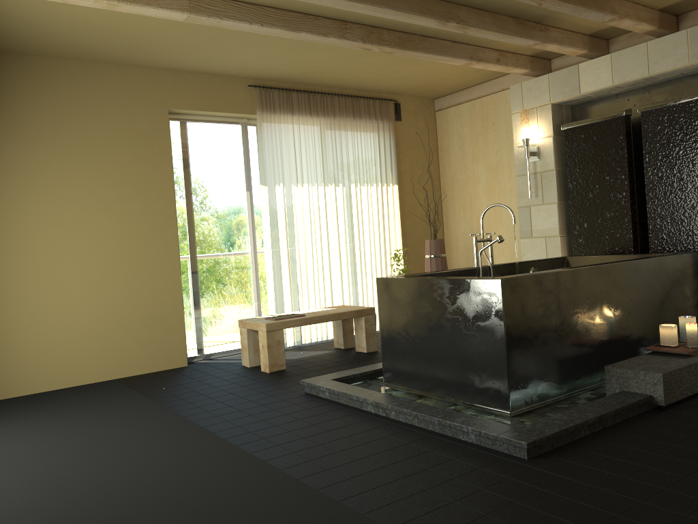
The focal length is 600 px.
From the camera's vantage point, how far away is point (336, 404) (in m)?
3.76

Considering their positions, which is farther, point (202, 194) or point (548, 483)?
point (202, 194)

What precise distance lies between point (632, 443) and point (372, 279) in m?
4.07

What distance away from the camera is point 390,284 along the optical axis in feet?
12.8

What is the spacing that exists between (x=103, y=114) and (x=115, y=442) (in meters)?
2.94

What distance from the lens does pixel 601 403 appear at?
3090 millimetres

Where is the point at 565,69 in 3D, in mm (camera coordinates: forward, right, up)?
(5454, 1953, 1648)

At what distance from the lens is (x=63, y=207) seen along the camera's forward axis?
4889 mm

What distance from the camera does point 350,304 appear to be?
6441 millimetres

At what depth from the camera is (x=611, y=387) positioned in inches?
132

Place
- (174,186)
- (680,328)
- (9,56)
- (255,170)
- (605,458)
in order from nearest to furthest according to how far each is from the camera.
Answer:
1. (605,458)
2. (680,328)
3. (9,56)
4. (174,186)
5. (255,170)

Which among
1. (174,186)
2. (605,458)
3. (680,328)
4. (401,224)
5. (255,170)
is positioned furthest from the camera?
(401,224)

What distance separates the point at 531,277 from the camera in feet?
10.8

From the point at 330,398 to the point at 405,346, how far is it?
0.59 m

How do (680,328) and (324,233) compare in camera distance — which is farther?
(324,233)

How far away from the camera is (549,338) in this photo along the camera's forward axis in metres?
3.37

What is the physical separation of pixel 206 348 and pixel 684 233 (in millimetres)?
4227

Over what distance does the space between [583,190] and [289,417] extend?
343 cm

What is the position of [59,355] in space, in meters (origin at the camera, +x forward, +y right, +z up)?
(4.84, -2.32, -0.82)

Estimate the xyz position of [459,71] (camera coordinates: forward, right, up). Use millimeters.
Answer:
(6145, 1119, 1843)

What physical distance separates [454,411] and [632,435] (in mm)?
927

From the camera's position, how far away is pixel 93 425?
145 inches

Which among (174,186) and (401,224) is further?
(401,224)
